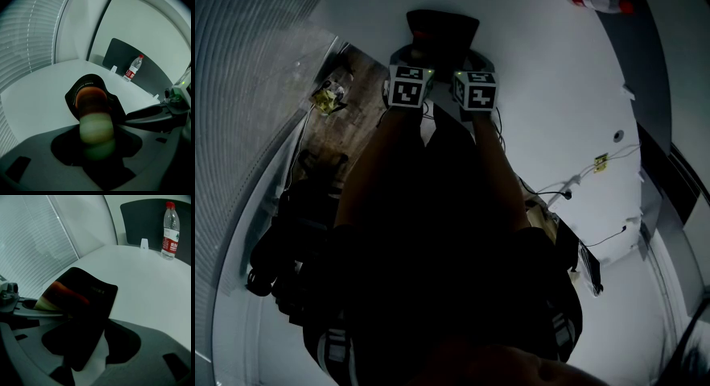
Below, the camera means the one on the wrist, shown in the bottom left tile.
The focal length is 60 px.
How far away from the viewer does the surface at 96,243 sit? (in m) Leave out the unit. 0.429
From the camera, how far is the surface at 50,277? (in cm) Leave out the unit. 38.8
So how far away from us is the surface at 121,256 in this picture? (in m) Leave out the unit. 0.246
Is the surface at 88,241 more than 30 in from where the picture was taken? no
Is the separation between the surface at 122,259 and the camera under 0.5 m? yes
